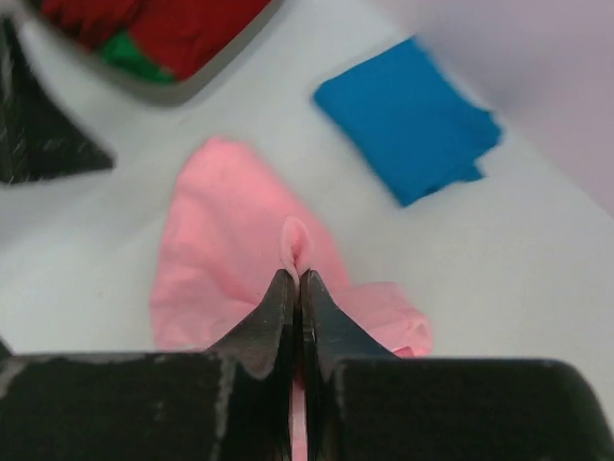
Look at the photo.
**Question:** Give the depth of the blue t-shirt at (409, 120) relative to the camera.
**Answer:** 59.1 centimeters

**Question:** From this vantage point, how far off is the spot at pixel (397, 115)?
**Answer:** 59.0 centimeters

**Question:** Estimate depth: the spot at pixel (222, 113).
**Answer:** 57.0 centimeters

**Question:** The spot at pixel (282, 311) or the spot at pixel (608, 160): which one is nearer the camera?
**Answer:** the spot at pixel (282, 311)

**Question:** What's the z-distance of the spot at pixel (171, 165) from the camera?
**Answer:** 52.5 centimeters

